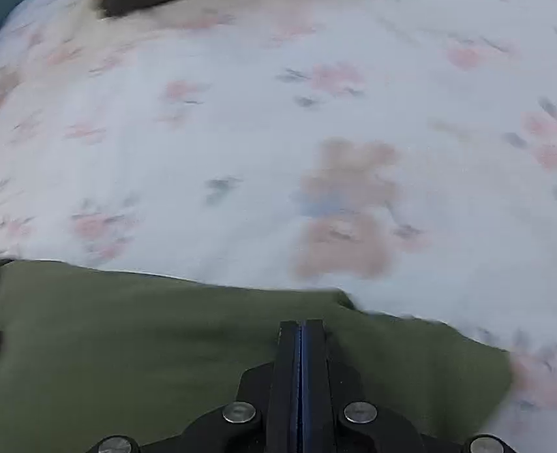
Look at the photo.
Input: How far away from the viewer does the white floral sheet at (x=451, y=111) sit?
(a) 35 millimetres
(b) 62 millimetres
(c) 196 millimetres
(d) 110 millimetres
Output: (c)
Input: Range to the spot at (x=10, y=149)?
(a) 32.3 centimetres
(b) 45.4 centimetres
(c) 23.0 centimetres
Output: (a)
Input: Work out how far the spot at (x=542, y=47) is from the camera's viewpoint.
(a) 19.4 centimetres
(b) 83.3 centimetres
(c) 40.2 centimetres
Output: (a)
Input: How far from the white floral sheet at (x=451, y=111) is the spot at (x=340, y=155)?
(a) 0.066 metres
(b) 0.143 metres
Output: (a)
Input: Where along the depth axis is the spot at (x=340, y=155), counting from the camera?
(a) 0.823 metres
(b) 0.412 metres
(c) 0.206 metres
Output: (c)
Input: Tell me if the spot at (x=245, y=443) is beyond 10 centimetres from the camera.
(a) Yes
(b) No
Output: (b)
